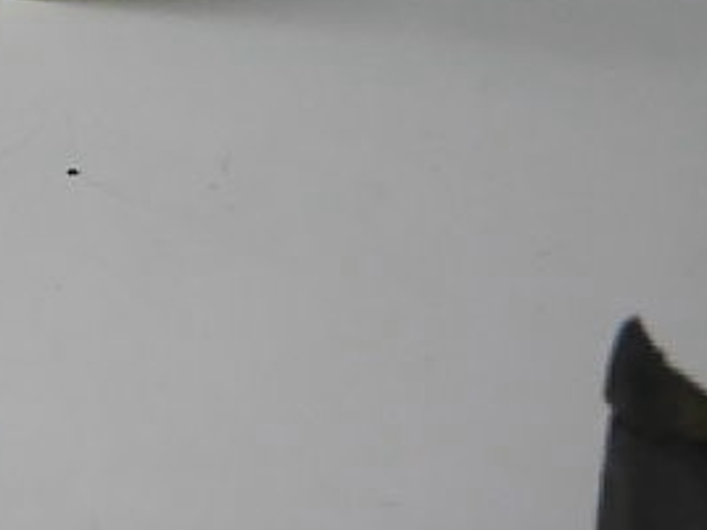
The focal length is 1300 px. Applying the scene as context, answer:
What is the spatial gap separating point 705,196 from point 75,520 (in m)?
0.197

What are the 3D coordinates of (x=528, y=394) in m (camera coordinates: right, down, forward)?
(0.046, 0.033, 0.352)

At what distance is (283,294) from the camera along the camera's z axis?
34.9cm

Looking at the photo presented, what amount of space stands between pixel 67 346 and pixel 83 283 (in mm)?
17

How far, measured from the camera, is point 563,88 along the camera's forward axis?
386mm

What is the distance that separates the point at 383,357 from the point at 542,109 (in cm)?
9.1

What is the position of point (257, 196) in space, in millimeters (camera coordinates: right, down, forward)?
(-26, -19, 357)

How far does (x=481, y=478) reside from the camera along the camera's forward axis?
0.343 m

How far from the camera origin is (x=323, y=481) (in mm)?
335

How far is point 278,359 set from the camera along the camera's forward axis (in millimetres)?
343

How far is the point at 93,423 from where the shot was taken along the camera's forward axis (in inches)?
12.95

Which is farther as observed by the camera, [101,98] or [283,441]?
[101,98]

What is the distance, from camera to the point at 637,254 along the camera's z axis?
37.2 cm

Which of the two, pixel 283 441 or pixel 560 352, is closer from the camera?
pixel 283 441

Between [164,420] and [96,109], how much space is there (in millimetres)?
89

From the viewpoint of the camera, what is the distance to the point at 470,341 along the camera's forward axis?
35.5 centimetres

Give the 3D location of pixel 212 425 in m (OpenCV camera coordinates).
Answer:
(-0.036, 0.041, 0.334)

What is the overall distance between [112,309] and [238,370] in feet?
0.120

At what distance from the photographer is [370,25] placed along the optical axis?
1.254 feet

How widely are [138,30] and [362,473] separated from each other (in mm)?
139
